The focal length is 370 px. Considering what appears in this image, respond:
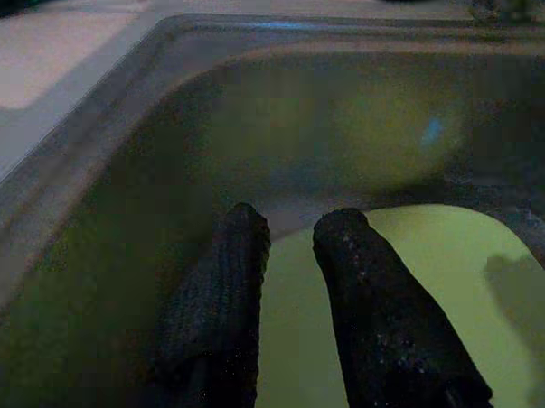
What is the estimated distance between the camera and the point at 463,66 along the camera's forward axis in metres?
0.252

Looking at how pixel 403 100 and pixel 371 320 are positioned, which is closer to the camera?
pixel 371 320

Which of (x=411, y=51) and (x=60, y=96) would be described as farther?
(x=411, y=51)

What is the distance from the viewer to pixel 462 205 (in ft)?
1.088

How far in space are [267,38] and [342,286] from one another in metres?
0.233

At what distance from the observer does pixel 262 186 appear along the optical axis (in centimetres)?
29.7

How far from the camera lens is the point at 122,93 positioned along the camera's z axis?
0.211 metres

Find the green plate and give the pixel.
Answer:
(460, 272)

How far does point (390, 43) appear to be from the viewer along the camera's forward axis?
0.831 feet

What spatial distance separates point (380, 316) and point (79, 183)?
0.148 m

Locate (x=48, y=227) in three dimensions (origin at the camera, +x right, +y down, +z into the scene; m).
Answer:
(-0.090, 0.009, 0.144)

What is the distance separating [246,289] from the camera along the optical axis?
66 millimetres

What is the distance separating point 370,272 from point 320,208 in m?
0.257

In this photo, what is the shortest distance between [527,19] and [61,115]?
326 millimetres

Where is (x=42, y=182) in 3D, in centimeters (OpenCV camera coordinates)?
(-10.0, -0.9, 15.7)

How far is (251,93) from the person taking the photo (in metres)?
0.256

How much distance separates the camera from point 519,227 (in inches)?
12.87

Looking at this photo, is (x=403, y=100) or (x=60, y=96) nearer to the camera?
(x=60, y=96)
